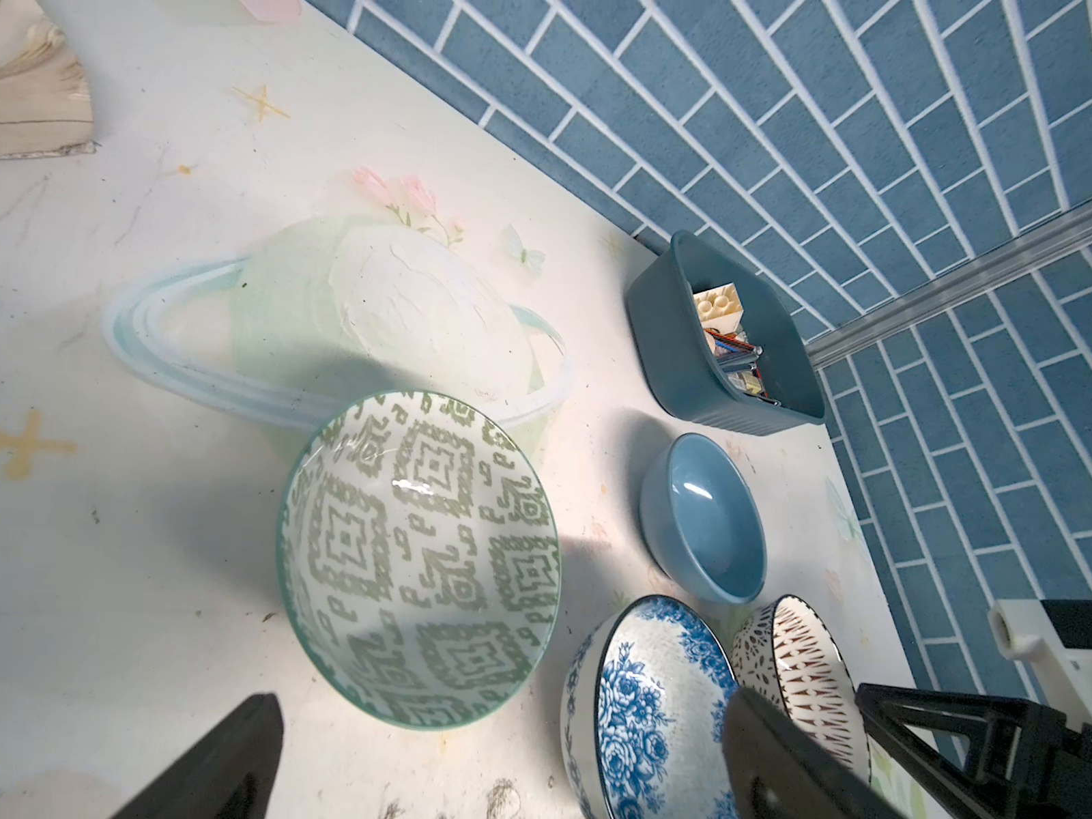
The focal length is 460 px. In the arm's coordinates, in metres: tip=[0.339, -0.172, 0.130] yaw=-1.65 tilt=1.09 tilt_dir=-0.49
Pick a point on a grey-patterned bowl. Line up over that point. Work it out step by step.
Grey-patterned bowl: pixel (419, 559)
Where the gripper would land: (315, 696)
Offset right in the picture ≈ 0.027 m
Offset up in the picture ≈ 0.049 m
Picture right, in the arm's axes = (cos(yaw), sin(yaw)) = (cos(-1.65), sin(-1.65)) = (-0.079, -0.997)
Picture up, in the arm's axes = (-sin(yaw), cos(yaw)) = (0.997, -0.079)
Move = offset right · picture right + offset up · picture up = 0.027 · (-0.079, -0.997) + 0.049 · (0.997, -0.079) = (0.047, -0.031) m
New position = tip + move = (0.339, -0.172) + (0.047, -0.031) = (0.386, -0.203) m
Length of the move = √(0.047² + (-0.031)²) = 0.056 m
Lined up to begin with (within 0.02 m)? 0.056 ≥ 0.02, so no
